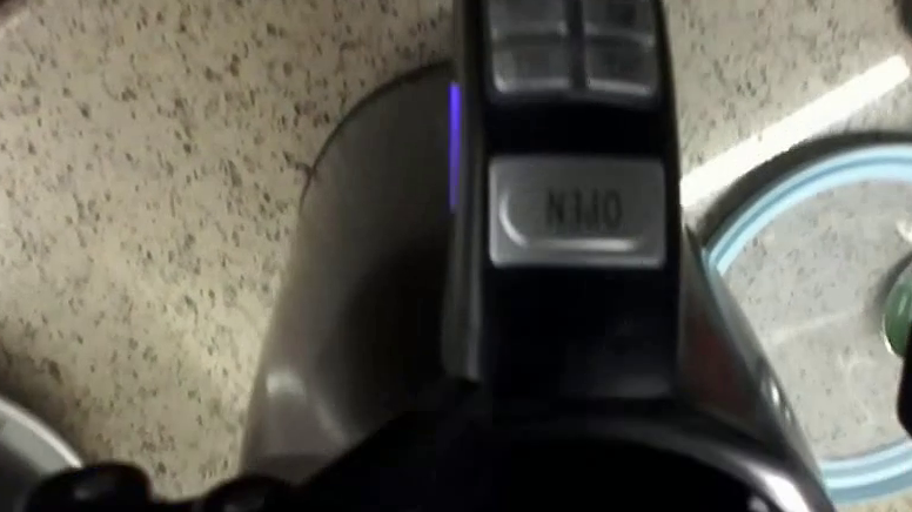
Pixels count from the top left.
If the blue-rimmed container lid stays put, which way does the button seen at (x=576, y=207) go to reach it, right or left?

Right

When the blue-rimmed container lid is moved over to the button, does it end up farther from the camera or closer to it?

Closer

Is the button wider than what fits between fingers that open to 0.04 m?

No

